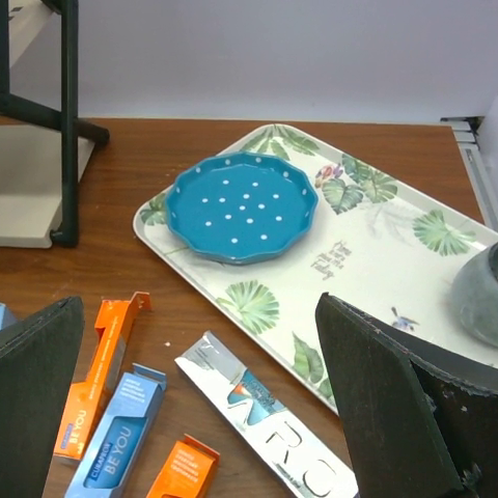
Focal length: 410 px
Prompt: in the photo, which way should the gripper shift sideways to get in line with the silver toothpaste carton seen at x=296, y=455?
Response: right

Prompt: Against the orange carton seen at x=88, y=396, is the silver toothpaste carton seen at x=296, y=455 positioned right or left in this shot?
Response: right

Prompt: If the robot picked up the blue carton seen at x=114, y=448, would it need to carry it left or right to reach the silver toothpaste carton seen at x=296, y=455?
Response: right

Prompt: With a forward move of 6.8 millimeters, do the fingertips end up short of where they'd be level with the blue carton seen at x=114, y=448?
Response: Yes

